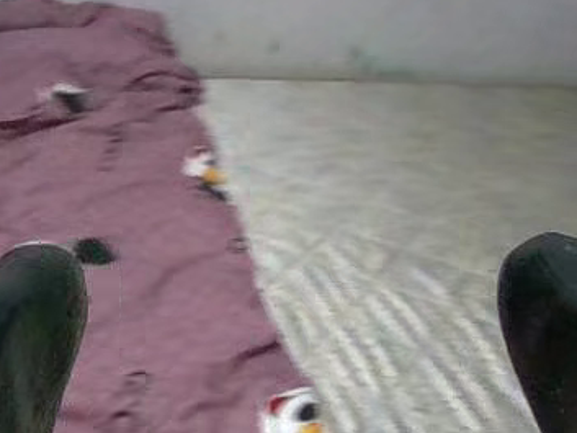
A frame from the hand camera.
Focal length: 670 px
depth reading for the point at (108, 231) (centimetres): 76.5
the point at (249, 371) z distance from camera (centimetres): 59.6
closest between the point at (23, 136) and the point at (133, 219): point at (133, 219)
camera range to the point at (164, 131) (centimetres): 100.0
